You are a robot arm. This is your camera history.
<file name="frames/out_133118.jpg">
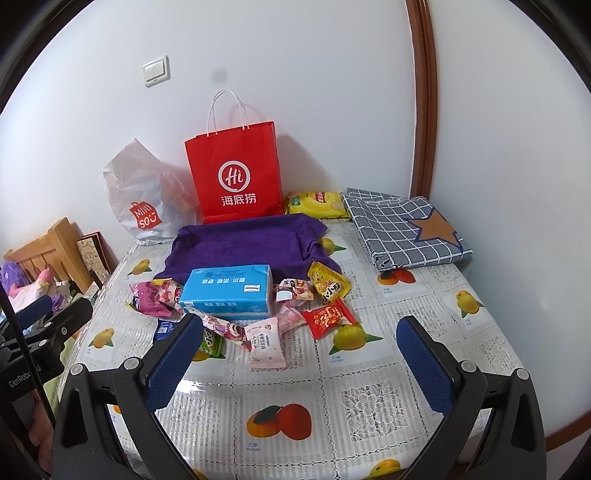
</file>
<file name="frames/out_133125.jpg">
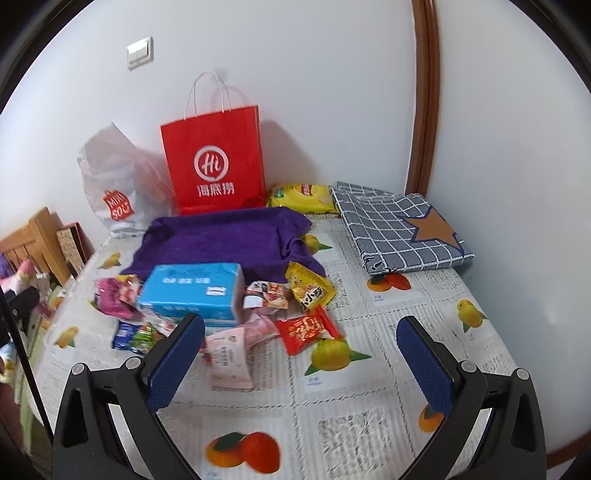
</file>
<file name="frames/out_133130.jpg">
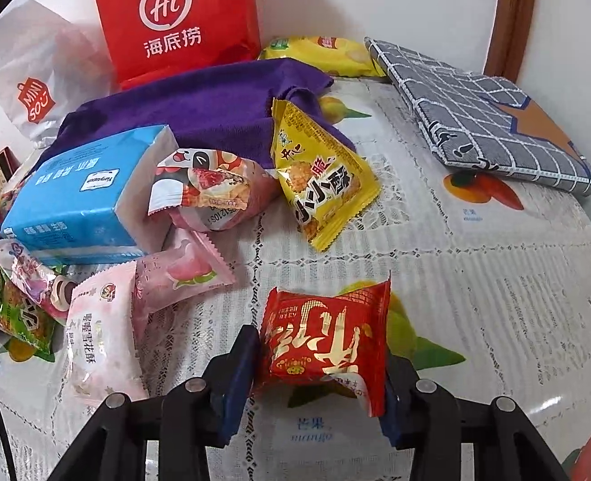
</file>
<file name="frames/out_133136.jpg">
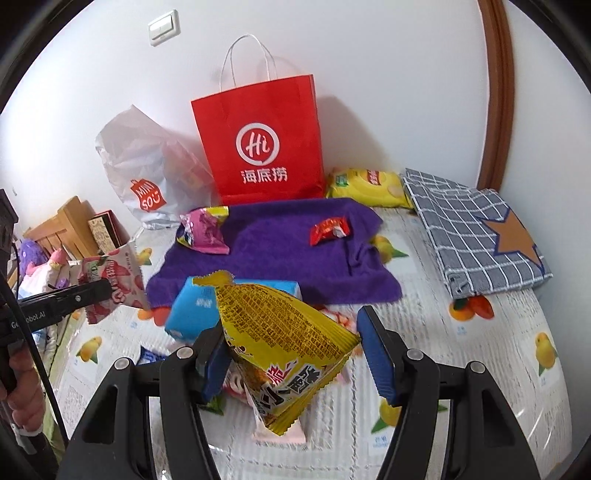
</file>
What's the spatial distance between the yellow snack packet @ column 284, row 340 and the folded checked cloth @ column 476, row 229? About 17.2 inches apart.
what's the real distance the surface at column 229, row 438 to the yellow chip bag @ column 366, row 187 18.8 inches or so.
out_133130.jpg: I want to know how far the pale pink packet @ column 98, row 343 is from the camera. About 3.9 inches.
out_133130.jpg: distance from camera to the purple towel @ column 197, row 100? Depth: 12.5 inches.
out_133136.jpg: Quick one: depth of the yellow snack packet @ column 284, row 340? The camera is 3.4 inches from the yellow snack packet @ column 284, row 340.
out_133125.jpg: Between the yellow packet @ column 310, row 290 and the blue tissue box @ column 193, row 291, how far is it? Somewhere around 6.5 inches.
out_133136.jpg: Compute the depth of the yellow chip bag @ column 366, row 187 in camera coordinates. Approximately 17.5 inches.
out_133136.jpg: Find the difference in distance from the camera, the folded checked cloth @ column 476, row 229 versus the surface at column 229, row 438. My estimate is 6.7 inches.
